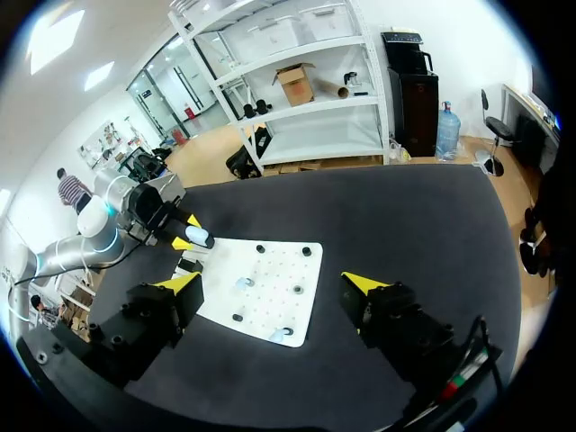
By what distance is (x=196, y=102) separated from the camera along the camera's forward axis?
10.392ft

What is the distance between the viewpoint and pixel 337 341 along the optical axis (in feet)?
0.620

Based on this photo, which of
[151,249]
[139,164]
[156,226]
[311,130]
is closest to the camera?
[156,226]

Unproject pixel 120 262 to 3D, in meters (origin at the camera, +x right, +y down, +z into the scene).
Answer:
(-0.555, 0.186, 0.485)

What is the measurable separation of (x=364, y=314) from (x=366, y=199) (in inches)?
10.90

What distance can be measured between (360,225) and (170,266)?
0.410 metres

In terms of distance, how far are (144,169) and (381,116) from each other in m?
2.691

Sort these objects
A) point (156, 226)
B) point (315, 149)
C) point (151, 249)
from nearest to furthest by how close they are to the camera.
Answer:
point (156, 226) < point (151, 249) < point (315, 149)

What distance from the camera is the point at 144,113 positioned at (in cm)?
310.4

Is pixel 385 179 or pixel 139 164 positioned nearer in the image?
pixel 385 179

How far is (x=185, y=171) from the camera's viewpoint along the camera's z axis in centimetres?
271.0

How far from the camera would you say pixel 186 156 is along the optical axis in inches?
126.54

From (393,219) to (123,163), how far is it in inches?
144.72

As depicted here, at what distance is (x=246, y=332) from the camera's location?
0.764 feet

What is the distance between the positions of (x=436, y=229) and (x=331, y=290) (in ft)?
0.633

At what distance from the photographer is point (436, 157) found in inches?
44.47

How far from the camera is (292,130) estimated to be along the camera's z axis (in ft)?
6.119

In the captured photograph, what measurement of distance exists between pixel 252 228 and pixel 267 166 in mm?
1523

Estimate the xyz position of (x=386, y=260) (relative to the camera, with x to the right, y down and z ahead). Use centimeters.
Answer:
(15.6, 7.2, 23.2)

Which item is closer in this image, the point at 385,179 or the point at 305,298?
the point at 305,298

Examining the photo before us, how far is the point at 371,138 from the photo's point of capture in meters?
1.356

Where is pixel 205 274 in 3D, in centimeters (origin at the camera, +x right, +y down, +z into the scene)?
(-13.5, 12.3, 32.7)

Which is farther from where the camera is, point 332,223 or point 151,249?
point 151,249
